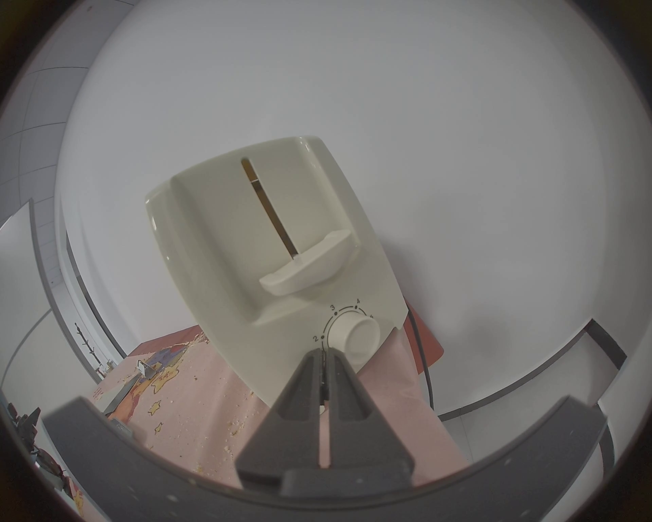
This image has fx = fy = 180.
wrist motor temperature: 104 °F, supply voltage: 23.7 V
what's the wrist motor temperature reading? 104 °F
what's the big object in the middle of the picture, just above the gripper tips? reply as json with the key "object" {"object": "toaster"}
Looking at this photo, what's the depth of the round dial located at column 354, row 336 in mm? Roughly 89 mm.
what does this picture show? a gripper's dark jaws close to the control side of a cream toaster on a covered table.
Where along the depth axis is the lever located at column 308, row 261, counting from the camera in mm? Roughly 78 mm.
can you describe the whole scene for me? a cream toaster with a slider and a numbered knob sits on a table with a pinkish patterned cover, and the dark jaws of a gripper reach in from the bottom. behind it is a plain pale wall, with some tiles off to the left. the view is rounded and dark at the corners, like a fisheye lens.
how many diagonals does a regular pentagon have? a regular pentagon has five diagonals.
